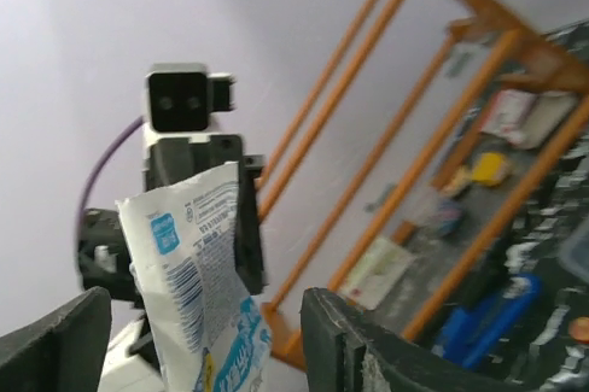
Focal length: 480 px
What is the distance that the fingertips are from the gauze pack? 3.1cm
